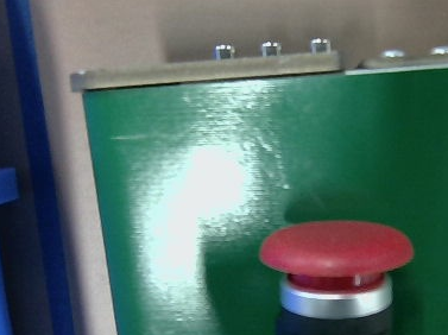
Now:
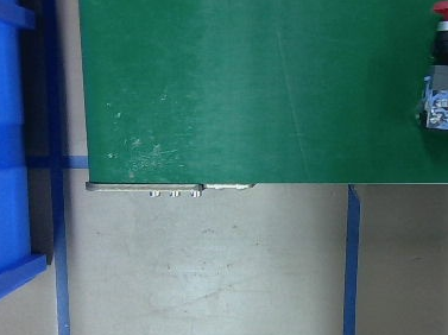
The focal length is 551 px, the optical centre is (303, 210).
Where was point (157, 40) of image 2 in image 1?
hidden
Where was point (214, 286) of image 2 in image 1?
out of view
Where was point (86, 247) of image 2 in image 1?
out of view
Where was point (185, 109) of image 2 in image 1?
out of view
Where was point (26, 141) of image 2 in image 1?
out of view
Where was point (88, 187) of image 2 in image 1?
out of view
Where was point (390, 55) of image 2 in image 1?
out of view
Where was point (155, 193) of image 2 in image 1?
out of view
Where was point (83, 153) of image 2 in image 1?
out of view
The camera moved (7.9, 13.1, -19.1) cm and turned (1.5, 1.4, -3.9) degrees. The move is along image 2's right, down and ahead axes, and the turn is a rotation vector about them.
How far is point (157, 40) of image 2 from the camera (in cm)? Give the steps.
Same point in image 1: hidden, so can't triangulate
Estimated depth ≈ 36.1 cm
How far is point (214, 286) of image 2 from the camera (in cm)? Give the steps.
Same point in image 1: out of view, so can't triangulate
Estimated depth ≈ 45.9 cm
